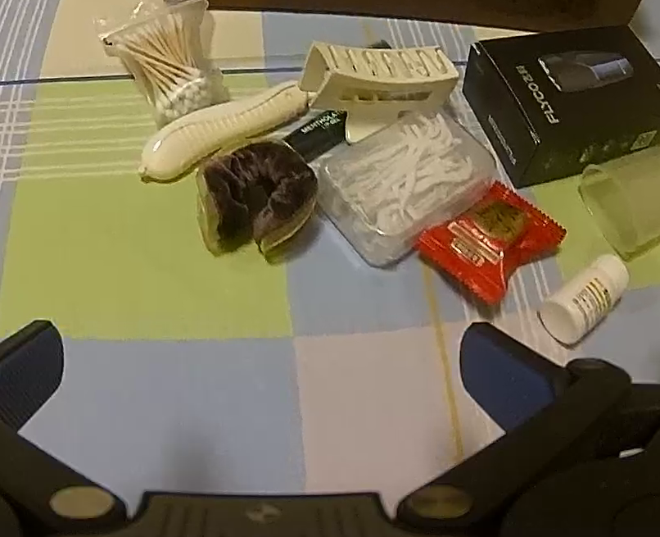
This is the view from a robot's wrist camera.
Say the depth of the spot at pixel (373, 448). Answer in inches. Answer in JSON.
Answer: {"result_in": 10.5}
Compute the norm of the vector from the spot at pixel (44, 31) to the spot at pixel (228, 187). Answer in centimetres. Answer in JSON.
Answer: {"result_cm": 20.3}
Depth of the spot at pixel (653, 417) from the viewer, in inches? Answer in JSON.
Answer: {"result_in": 3.4}
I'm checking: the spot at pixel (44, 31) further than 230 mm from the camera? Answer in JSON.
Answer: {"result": true}
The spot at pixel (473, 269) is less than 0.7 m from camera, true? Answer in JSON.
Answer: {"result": true}
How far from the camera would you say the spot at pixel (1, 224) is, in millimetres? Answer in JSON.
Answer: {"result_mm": 294}
